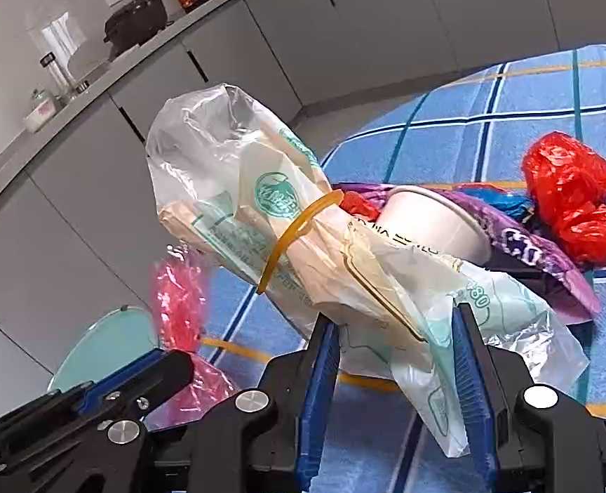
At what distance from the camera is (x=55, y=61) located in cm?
139.2

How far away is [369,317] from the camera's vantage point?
106 mm

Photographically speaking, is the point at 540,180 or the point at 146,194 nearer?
the point at 540,180

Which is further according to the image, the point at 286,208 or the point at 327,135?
the point at 327,135

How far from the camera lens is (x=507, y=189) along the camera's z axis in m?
0.272

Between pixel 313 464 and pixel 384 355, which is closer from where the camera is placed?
pixel 313 464

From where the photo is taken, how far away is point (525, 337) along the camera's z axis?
4.60 inches

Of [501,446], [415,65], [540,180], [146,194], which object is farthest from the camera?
[415,65]

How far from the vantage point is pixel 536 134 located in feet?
0.954

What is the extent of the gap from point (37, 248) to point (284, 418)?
4.273 feet

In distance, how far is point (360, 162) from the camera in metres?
0.383

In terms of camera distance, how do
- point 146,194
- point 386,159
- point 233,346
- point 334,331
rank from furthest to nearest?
point 146,194
point 386,159
point 233,346
point 334,331

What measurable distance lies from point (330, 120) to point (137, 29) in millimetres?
996

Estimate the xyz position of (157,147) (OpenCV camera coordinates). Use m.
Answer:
(-0.045, -0.028, 0.123)

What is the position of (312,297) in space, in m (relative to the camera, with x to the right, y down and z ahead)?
(0.002, 0.013, 0.110)

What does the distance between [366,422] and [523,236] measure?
5.00 inches

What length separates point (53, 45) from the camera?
1583 mm

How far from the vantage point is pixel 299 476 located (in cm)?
6.8

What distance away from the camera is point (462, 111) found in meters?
0.358

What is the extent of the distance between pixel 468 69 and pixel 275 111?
892 mm

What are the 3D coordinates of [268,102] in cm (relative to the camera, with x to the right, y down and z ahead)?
(-17.0, -64.8, 190.1)

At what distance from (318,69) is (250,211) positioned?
1.946 meters

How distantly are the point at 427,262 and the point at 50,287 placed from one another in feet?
4.308
